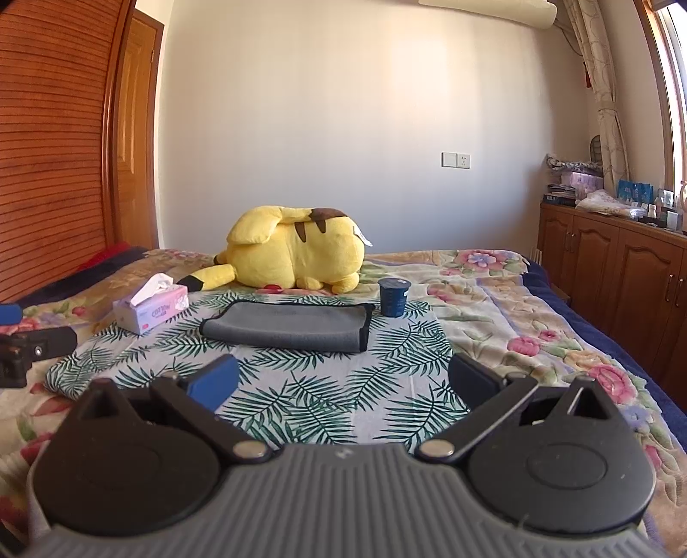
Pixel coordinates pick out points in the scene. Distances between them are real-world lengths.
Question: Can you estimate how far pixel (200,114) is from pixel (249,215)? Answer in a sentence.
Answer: The vector from pixel (249,215) to pixel (200,114) has a length of 133.8 centimeters.

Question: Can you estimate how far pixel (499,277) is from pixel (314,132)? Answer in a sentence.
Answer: The vector from pixel (314,132) to pixel (499,277) has a length of 125.6 centimeters.

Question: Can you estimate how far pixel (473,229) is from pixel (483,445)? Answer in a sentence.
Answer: The vector from pixel (483,445) to pixel (473,229) has a length of 180.2 centimeters.

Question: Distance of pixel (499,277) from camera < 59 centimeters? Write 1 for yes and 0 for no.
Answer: 0

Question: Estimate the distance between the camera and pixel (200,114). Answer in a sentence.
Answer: Relative to the camera, pixel (200,114) sits at a depth of 159.6 centimeters.

